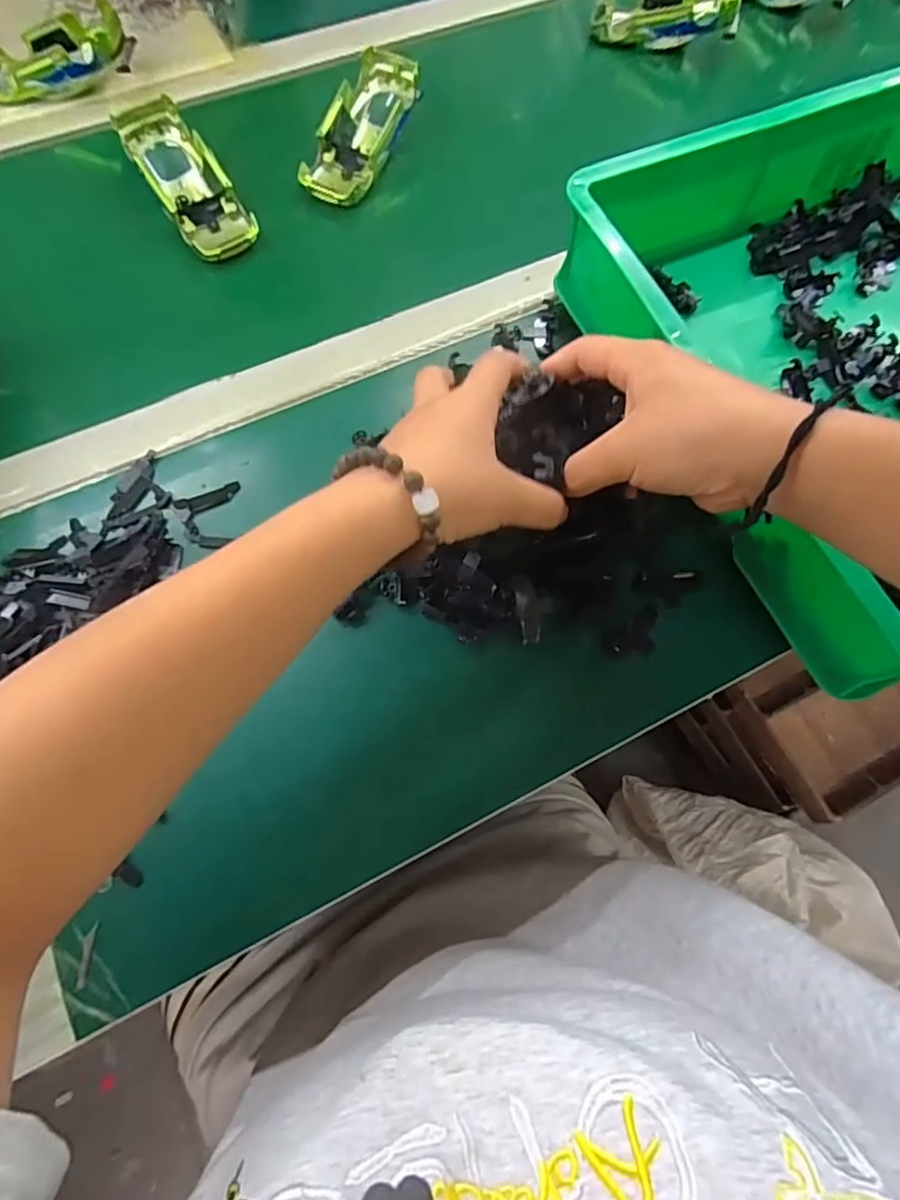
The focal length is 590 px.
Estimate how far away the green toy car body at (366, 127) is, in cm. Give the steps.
Endpoints: (398, 52), (323, 202)
Real span: about 13.7 cm
Apparent span = sqrt((398 - 323)^2 + (202 - 52)^2) = 168 px
Distance = focal length * real span / apparent span = 590 * 13.7 / 168 = 48.1 cm
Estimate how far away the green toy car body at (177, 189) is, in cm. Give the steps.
Endpoints: (138, 106), (237, 255)
Real span: about 13.9 cm
Apparent span = sqrt((237 - 138)^2 + (255 - 106)^2) = 179 px
Distance = focal length * real span / apparent span = 590 * 13.9 / 179 = 45.8 cm
